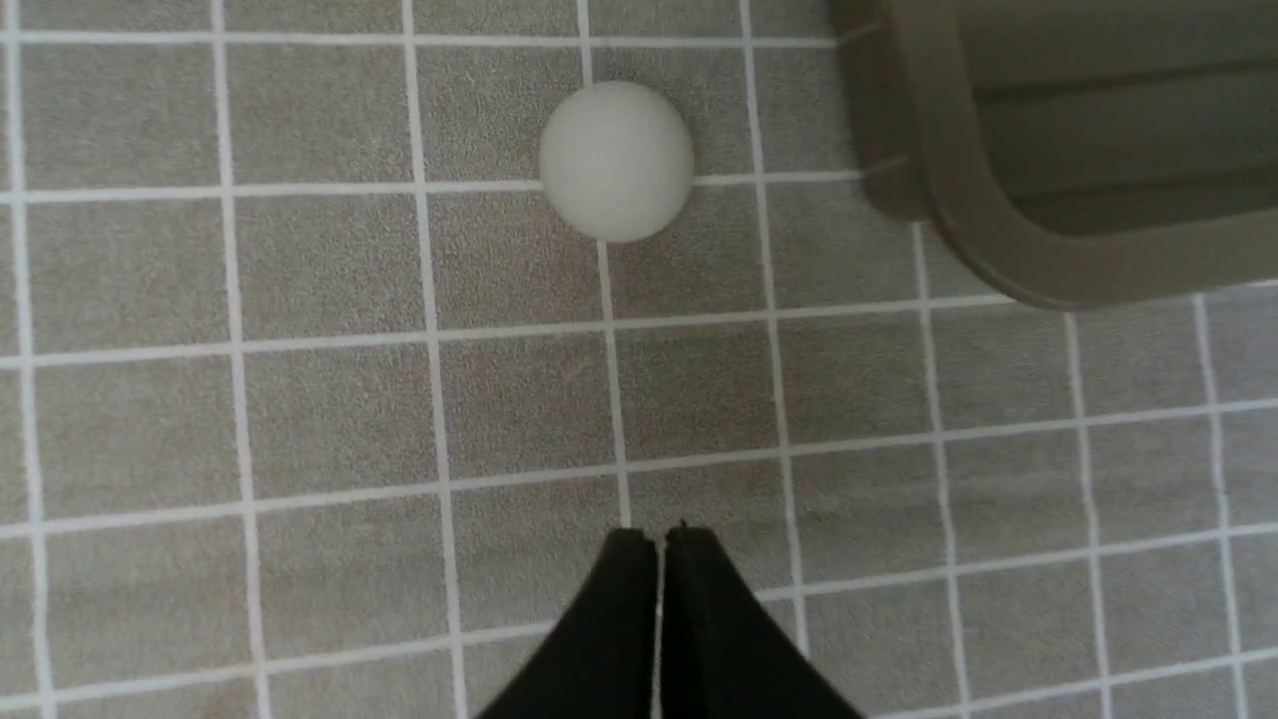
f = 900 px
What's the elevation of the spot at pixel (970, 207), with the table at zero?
0.089 m

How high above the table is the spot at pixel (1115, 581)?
0.000 m

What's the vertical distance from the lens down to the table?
0.244 m

